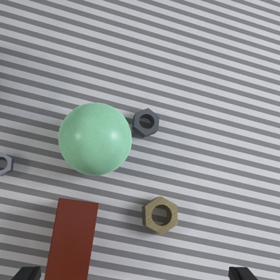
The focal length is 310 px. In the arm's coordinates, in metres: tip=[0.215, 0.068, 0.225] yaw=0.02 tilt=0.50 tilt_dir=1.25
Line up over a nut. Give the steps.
Nut: pixel (169, 212)
Going straight down, the gripper lands at: (103, 238)
Gap right in the image ≈ 0.065 m
Gap up in the image ≈ 0.026 m
Image right, in the arm's axes = (cos(yaw), sin(yaw)) = (cos(0.02), sin(0.02)) = (1.000, 0.020)
Image up, in the arm's axes = (-sin(yaw), cos(yaw)) = (-0.020, 1.000)
Move = gap right × image right + gap up × image up = 0.065 × (1.000, 0.020) + 0.026 × (-0.020, 1.000) = (0.064, 0.027) m
Goal = tip + move = (0.215, 0.068) + (0.064, 0.027) = (0.279, 0.095) m
Distance to move = √(0.064² + 0.027²) = 0.069 m
Lined up before moving (within 0.02 m)? 0.069 ≥ 0.02, so no
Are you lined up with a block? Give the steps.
Block: pixel (71, 242)
Going straight down, the gripper lands at: (103, 238)
Gap right in the image ≈ -0.030 m
Gap up in the image ≈ 0.001 m
Image right, in the arm's axes = (cos(yaw), sin(yaw)) = (cos(0.02), sin(0.02)) = (1.000, 0.020)
Image up, in the arm's axes = (-sin(yaw), cos(yaw)) = (-0.020, 1.000)
Move = gap right × image right + gap up × image up = -0.030 × (1.000, 0.020) + 0.001 × (-0.020, 1.000) = (-0.030, 0.000) m
Goal = tip + move = (0.215, 0.068) + (-0.030, 0.000) = (0.185, 0.068) m
Distance to move = √((-0.030)² + 0.000²) = 0.030 m
Lined up (within 0.02 m)? 0.030 ≥ 0.02, so no
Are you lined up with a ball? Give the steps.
Ball: pixel (95, 138)
Going straight down, the gripper lands at: (103, 238)
Gap right in the image ≈ -0.014 m
Gap up in the image ≈ 0.083 m
Image right, in the arm's axes = (cos(yaw), sin(yaw)) = (cos(0.02), sin(0.02)) = (1.000, 0.020)
Image up, in the arm's axes = (-sin(yaw), cos(yaw)) = (-0.020, 1.000)
Move = gap right × image right + gap up × image up = -0.014 × (1.000, 0.020) + 0.083 × (-0.020, 1.000) = (-0.016, 0.083) m
Goal = tip + move = (0.215, 0.068) + (-0.016, 0.083) = (0.199, 0.151) m
Distance to move = √((-0.016)² + 0.083²) = 0.085 m
Lined up (within 0.02 m)? 0.085 ≥ 0.02, so no
